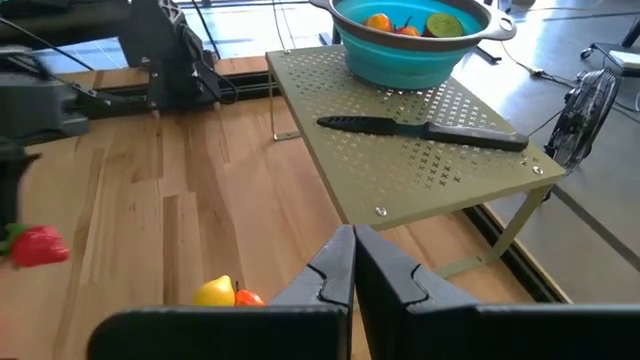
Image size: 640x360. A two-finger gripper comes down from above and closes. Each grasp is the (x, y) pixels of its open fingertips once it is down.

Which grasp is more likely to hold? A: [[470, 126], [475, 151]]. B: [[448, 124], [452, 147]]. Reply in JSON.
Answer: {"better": "A", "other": "blocked"}

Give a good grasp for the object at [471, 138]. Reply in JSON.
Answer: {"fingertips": [[471, 125], [481, 152]]}

